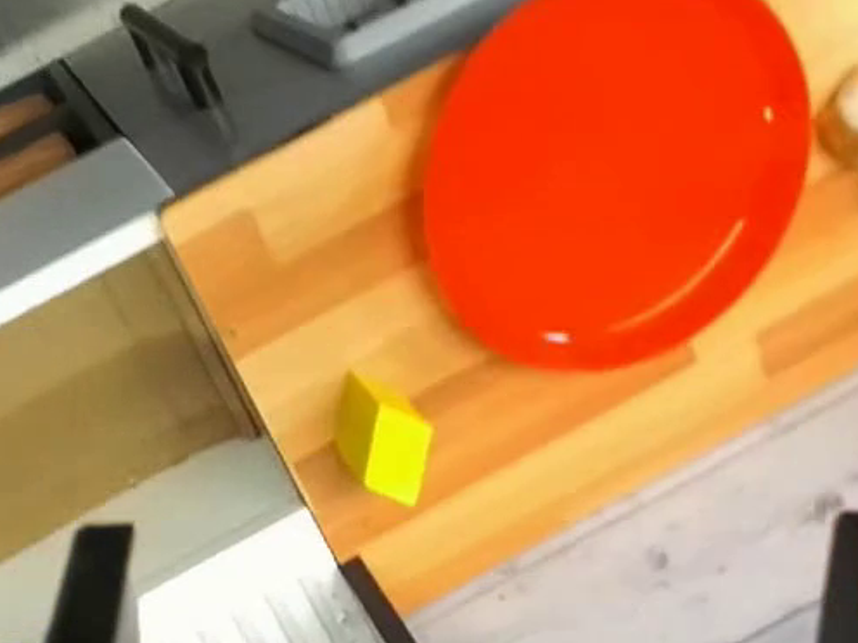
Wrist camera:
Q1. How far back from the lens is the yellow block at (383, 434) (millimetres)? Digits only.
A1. 566

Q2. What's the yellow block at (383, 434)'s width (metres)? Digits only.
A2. 0.044

